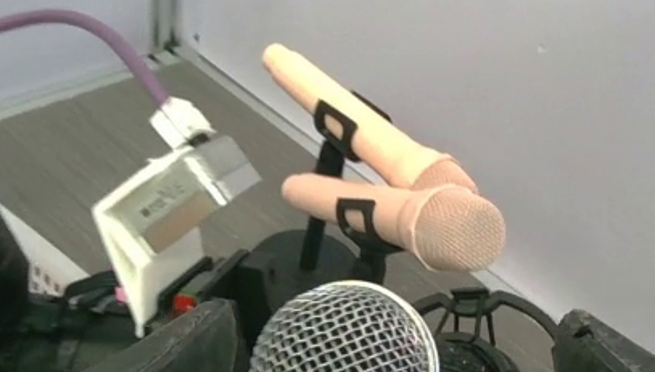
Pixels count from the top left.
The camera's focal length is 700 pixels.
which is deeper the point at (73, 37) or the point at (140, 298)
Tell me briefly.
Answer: It would be the point at (73, 37).
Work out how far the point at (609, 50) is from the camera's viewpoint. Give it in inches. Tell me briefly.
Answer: It's roughly 21.9 inches from the lens.
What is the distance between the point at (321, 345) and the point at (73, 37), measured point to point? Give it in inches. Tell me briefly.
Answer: 31.4 inches or so.
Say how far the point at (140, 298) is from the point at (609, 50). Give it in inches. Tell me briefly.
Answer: That's roughly 17.6 inches.
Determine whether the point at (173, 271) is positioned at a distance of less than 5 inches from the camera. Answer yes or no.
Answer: No
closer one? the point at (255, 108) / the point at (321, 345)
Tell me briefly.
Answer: Pretty sure it's the point at (321, 345).
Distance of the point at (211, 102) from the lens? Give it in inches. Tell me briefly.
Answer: Looks like 33.6 inches.
